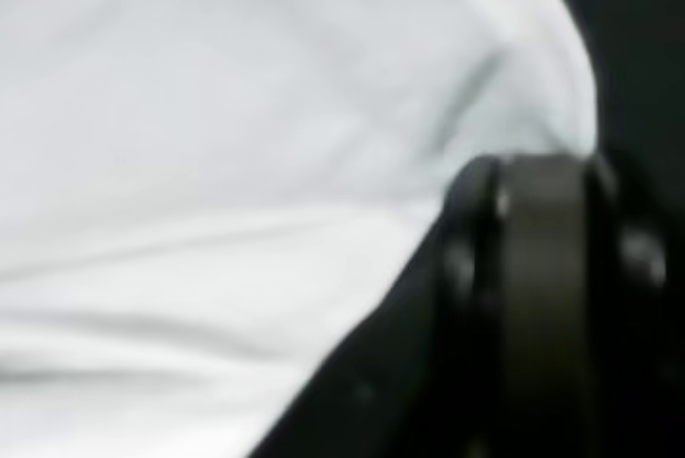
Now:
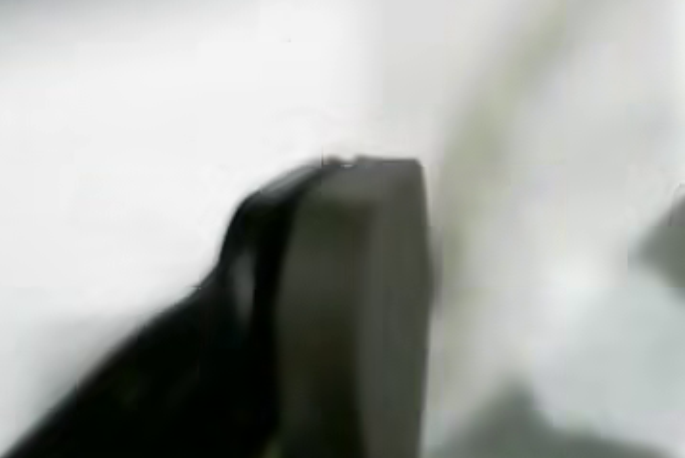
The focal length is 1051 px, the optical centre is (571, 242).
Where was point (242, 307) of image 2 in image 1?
on the gripper
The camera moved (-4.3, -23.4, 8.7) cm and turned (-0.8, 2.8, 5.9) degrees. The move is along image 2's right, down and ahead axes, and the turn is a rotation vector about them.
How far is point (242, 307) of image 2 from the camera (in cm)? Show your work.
Same point in image 1: it moves with the camera, so can't triangulate
Estimated depth ≈ 8.4 cm
